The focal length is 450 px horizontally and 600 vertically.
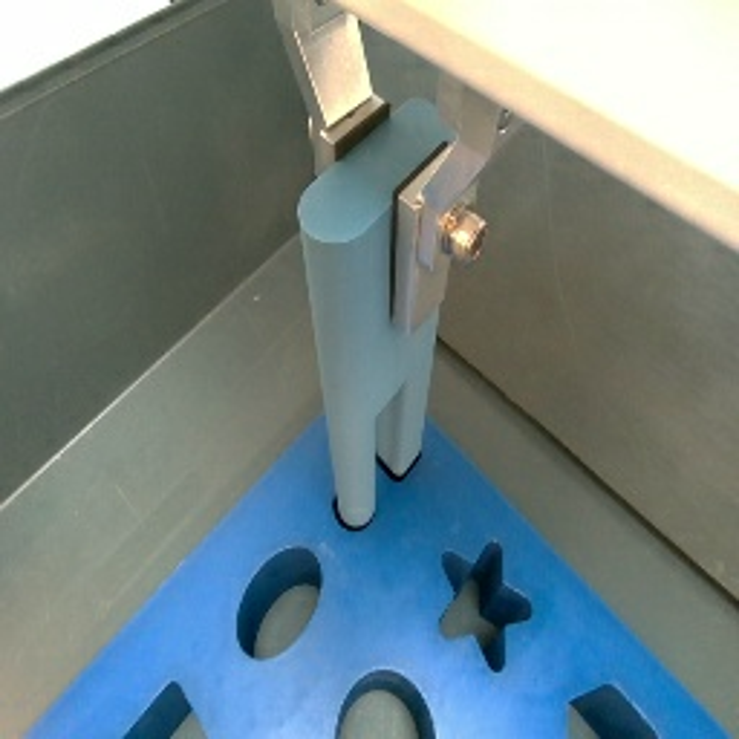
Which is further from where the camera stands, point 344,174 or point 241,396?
point 241,396

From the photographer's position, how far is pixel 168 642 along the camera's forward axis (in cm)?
20.5

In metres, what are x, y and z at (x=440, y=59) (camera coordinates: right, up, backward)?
(0.014, 0.041, -0.079)

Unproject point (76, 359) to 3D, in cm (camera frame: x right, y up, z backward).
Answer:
(-18.6, 0.5, -29.1)

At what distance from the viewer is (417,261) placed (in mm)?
126

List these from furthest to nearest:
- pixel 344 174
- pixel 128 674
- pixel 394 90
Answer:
pixel 394 90 → pixel 128 674 → pixel 344 174

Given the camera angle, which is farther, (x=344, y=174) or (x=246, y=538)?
(x=246, y=538)

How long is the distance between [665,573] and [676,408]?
0.252 feet

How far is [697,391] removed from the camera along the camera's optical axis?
10.38 inches

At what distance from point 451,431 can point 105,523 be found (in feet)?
0.753

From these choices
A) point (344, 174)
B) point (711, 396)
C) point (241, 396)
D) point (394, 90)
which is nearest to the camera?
point (344, 174)

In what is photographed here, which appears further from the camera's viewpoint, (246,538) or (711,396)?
(711,396)

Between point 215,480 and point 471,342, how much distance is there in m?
0.194

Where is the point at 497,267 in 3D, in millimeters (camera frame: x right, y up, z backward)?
(96, 54, -317)

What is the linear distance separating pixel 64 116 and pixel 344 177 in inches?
8.33

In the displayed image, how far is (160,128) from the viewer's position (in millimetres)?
283

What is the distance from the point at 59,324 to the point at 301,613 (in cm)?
19.9

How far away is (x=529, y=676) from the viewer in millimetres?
203

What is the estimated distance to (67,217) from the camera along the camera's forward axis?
262 millimetres

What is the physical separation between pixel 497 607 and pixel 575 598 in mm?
40

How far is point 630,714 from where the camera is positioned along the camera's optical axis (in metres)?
0.202

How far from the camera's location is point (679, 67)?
6.2 centimetres

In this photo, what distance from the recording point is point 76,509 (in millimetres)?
283
